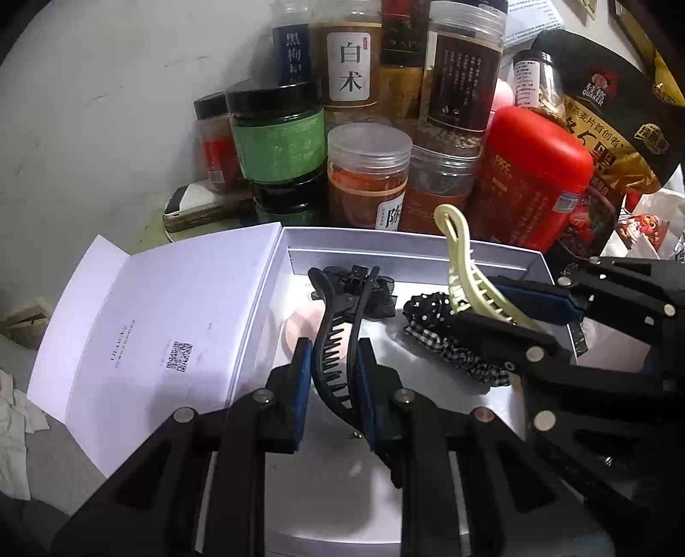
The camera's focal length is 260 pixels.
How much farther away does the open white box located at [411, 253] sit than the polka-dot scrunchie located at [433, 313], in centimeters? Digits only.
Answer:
3
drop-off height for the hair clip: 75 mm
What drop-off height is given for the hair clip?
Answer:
75 mm
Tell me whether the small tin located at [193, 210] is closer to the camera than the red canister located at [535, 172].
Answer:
nope
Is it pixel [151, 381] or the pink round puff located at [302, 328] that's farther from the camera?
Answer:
pink round puff located at [302, 328]
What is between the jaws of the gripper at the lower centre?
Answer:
A black claw-style hair clip is between its jaws.
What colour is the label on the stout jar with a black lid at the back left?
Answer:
The label on that jar is green.
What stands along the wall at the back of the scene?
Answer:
A crowded group of jars and containers stands along the wall.
